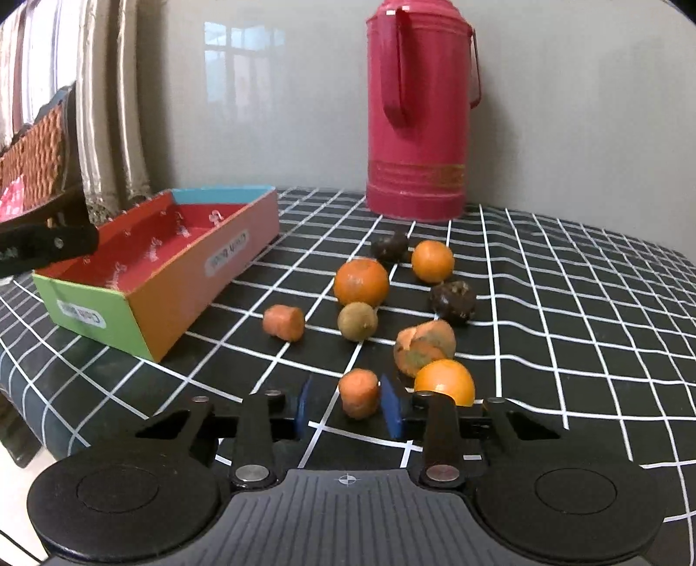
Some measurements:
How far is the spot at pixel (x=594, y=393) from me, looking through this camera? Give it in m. 0.160 m
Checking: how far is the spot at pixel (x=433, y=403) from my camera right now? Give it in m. 0.089 m
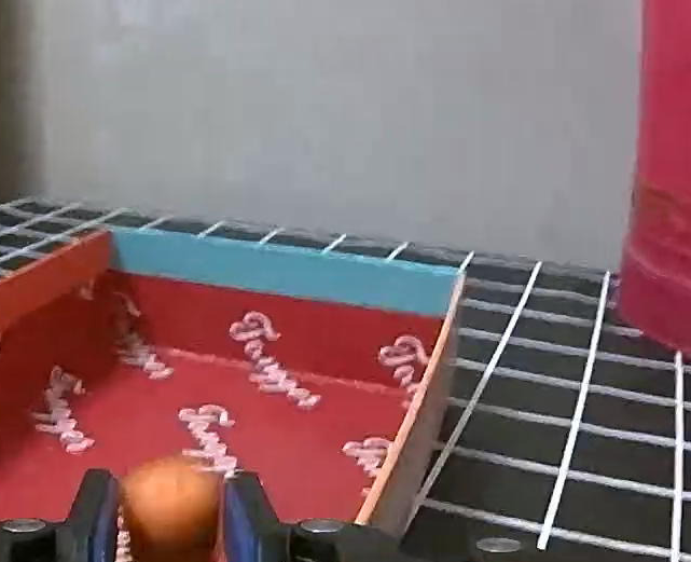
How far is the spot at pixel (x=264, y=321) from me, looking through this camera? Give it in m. 0.350 m
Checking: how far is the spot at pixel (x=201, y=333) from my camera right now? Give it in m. 0.360 m
